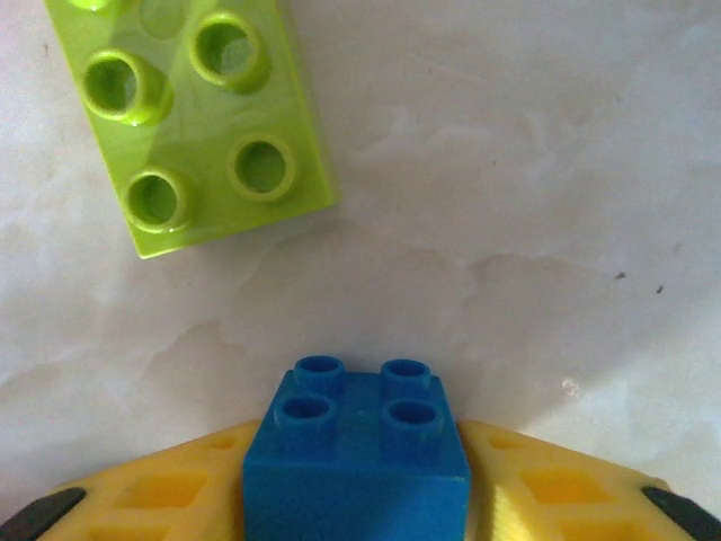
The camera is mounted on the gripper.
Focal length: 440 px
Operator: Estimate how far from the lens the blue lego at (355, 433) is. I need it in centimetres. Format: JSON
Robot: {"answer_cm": 7.2}
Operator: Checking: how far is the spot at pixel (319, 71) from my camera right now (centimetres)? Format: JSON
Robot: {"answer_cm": 8.0}
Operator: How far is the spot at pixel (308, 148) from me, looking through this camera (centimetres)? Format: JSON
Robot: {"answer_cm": 6.3}
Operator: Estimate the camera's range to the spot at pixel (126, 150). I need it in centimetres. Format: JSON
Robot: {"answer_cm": 6.4}
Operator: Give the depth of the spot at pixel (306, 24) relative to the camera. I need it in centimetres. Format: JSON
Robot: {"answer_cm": 7.8}
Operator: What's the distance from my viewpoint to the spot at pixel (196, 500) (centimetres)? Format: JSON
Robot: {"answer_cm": 6.1}
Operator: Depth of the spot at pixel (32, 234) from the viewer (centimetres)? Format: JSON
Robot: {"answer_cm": 8.8}
